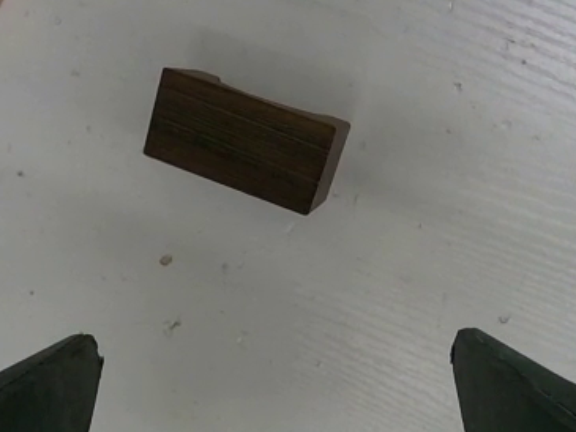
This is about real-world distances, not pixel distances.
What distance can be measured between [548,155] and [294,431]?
5.57 inches

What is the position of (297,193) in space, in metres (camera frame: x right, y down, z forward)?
(0.003, -0.007, 0.197)

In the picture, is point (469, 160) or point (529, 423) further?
point (469, 160)

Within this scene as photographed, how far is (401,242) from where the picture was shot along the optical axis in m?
0.221

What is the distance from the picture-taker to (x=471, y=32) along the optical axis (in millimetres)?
203

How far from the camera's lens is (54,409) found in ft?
0.396

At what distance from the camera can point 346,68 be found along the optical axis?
0.215 m

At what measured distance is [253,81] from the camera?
0.735 feet

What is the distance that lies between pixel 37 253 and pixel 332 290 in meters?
0.126

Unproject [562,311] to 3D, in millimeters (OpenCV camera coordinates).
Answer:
(95, 33, 211)

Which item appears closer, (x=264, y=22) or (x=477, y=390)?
(x=477, y=390)

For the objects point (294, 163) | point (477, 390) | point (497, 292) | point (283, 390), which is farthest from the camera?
point (283, 390)

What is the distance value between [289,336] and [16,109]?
140mm

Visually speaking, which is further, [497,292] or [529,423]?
[497,292]

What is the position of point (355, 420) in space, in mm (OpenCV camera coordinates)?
(27, 80, 238)

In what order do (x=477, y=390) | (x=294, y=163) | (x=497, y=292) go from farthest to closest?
(x=497, y=292) > (x=294, y=163) > (x=477, y=390)

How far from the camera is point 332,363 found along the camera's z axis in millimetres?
236

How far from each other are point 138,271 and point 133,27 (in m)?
0.093

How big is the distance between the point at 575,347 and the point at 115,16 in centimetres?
20.2

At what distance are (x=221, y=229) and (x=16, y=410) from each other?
0.137 meters

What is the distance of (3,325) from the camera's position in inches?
10.77

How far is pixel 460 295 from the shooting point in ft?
0.719

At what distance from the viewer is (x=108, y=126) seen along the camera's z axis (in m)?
0.242
